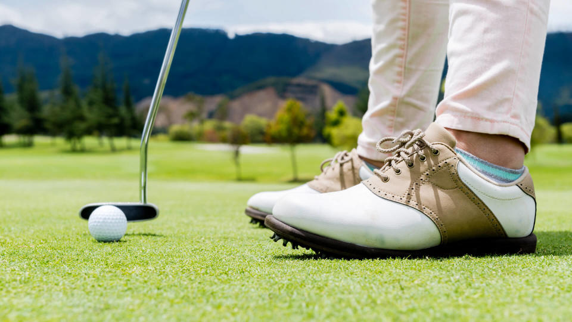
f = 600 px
the golf ball at x=107, y=223 width:
4.4 centimeters.
the white and tan golf shoe at x=414, y=207 width:
11.7 centimeters.
the shoe sole at x=364, y=251 range from camera:
56.7 centimeters.
